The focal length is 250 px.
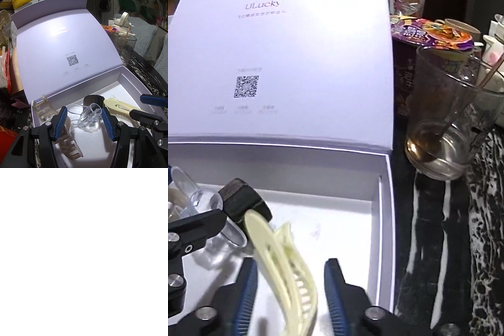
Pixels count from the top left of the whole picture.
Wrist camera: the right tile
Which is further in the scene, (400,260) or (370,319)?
(400,260)

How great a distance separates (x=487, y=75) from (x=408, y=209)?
0.470 ft

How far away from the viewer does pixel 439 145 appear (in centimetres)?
22.0

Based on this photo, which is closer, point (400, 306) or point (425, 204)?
point (400, 306)

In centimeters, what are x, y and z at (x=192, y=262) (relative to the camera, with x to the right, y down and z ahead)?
(-11.2, 7.3, 16.5)

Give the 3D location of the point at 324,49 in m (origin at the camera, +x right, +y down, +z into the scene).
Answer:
(-0.005, -0.093, 0.183)

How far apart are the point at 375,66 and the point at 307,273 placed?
0.155m

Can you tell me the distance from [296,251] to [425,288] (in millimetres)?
101

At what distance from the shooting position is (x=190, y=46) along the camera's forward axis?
0.191 m

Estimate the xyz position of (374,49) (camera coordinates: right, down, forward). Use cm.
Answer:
(3.3, -9.3, 18.1)

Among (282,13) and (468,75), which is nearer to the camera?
(282,13)

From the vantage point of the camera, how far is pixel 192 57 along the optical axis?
189mm

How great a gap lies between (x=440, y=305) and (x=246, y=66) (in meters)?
0.238

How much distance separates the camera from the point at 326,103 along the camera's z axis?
178 mm

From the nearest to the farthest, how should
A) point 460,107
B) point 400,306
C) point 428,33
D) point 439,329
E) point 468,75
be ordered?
point 439,329 → point 400,306 → point 460,107 → point 468,75 → point 428,33

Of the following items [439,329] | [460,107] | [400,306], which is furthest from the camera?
[460,107]

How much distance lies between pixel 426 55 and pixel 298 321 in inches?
9.29

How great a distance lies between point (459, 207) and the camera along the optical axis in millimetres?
218

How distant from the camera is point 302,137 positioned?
0.176m

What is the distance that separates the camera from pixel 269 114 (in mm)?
179

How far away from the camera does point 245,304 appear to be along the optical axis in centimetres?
8.1

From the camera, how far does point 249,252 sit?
0.175m

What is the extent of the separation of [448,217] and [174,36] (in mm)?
318
